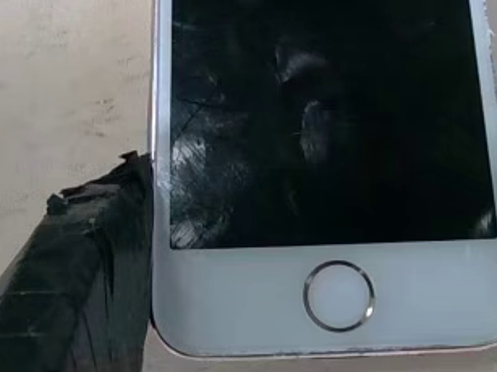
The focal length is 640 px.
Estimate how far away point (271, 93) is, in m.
0.102
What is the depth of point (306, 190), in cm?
9.8
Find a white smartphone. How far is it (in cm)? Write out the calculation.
Pixel: (332, 217)
Endpoints: (155, 53), (490, 50)
Span in pixels = √((490 - 155)² + (53 - 50)²) = 335 px
Physical span ≈ 5.5 cm
Distance = focal length × physical span / span in pixels = 640 × 5.5 / 335 = 10.5 cm
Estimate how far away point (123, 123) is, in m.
0.118
